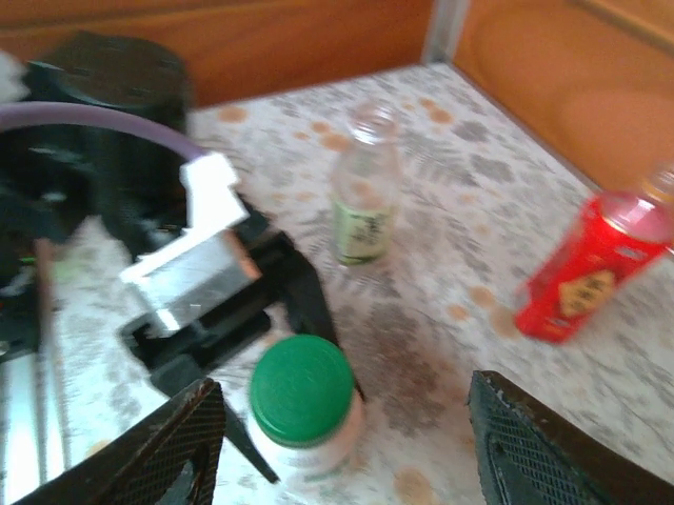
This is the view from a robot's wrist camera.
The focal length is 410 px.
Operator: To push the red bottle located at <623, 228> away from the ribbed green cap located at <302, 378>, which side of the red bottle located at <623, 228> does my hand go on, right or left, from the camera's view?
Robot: left
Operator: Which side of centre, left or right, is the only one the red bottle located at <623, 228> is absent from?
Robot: left
